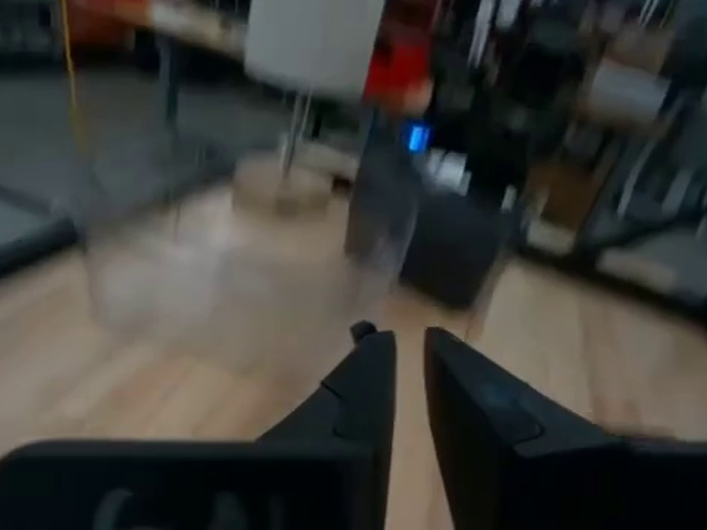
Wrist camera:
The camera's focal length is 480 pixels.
> Verify: pixel [629, 99] has smaller depth from the camera than pixel [391, 209].
No
> Distance of pixel [81, 208] from the lens?
Around 51.1 cm
> What's the distance from my viewpoint to pixel [504, 62]?
Around 47.3 cm
> Could you estimate how far pixel [513, 426] is from the camera?
Around 6.2 cm
> Find the depth of pixel [635, 417].
Around 46.5 cm
> Does pixel [195, 114] sit beyond the 790 cm mark from the camera?
No
